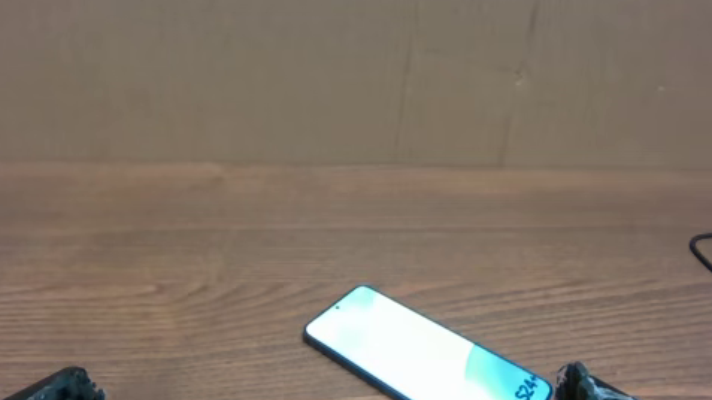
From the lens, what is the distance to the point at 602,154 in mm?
687

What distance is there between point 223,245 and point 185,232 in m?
0.044

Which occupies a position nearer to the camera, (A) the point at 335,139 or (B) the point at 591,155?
(A) the point at 335,139

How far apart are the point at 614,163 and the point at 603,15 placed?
0.668 ft

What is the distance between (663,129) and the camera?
0.682m

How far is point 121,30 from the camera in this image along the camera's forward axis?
1.749 ft

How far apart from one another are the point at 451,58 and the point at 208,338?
0.436 metres

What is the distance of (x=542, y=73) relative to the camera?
0.625 m

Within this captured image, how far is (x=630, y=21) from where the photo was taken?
0.612m

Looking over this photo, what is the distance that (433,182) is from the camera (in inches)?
23.89

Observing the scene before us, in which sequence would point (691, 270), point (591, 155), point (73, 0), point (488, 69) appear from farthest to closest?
point (591, 155) → point (488, 69) → point (73, 0) → point (691, 270)

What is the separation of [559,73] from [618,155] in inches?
6.25

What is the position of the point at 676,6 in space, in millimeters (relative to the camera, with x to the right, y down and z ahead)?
(387, -233, 611)

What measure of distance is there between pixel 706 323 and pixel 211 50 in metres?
0.550

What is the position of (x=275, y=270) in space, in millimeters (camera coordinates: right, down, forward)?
(-70, 62, 417)

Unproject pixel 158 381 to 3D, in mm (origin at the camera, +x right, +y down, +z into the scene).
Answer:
(-127, 117, 300)

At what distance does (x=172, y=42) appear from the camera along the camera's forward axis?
54.7 cm

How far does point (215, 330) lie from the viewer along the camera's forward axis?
0.345 metres

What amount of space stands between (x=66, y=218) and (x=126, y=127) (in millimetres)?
157

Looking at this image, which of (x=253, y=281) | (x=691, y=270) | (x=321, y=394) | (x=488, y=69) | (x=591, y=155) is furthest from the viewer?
(x=591, y=155)

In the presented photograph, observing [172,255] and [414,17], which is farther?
[414,17]

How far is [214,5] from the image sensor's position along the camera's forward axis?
21.13 inches

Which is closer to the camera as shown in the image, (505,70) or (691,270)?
(691,270)
